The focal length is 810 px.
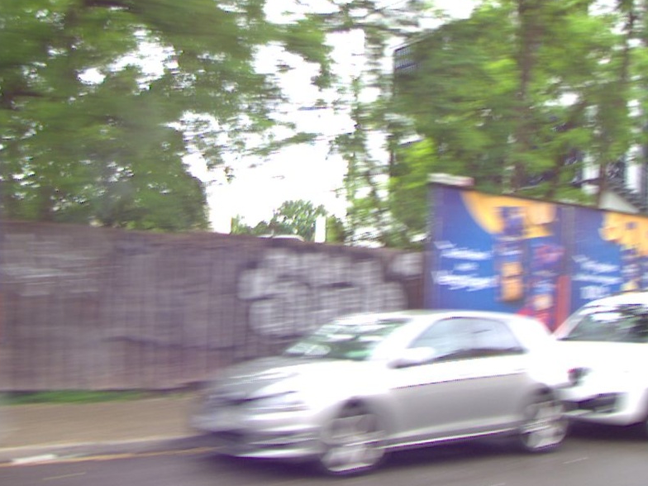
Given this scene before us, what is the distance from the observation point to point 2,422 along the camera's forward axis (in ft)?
25.8

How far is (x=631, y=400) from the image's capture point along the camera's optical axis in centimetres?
984

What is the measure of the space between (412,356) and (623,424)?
4.05 metres

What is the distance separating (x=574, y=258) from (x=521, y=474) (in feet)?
33.4

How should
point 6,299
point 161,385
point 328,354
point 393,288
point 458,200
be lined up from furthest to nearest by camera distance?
point 458,200 → point 393,288 → point 161,385 → point 6,299 → point 328,354

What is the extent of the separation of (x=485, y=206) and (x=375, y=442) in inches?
335

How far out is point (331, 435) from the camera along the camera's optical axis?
6.94m

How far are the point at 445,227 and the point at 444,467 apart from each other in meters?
7.54

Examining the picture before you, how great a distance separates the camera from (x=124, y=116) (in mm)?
10309

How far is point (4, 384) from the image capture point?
31.8 ft

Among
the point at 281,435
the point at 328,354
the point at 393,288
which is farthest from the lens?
the point at 393,288

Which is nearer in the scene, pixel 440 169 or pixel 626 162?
pixel 440 169

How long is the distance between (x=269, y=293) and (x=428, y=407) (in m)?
4.83

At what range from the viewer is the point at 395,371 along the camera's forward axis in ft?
24.5

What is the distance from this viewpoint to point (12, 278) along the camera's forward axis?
9.70m

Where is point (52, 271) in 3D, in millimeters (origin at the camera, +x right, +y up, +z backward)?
(-3462, -339, -10016)

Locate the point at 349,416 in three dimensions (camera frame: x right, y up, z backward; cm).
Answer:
(21, -146, -717)

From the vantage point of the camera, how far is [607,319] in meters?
12.3

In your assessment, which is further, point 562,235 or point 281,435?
point 562,235

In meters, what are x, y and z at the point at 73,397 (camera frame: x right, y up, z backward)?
(-3.05, -1.82, -9.55)

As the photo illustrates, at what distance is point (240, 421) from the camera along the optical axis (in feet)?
22.9

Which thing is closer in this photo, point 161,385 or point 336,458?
point 336,458

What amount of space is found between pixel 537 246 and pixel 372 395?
31.3 ft
